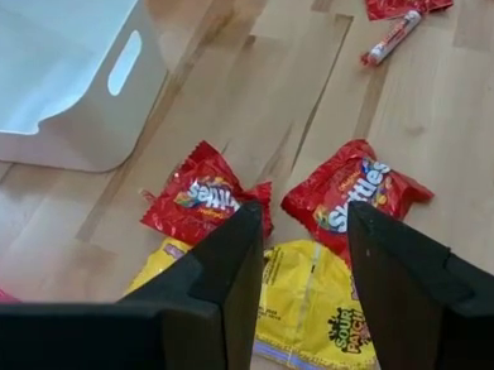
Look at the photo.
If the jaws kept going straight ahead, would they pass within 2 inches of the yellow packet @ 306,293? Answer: no
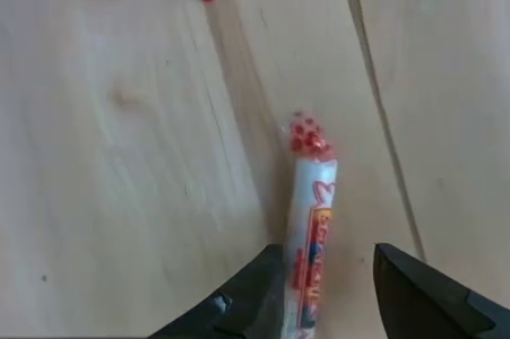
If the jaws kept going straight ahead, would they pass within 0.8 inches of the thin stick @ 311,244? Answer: yes
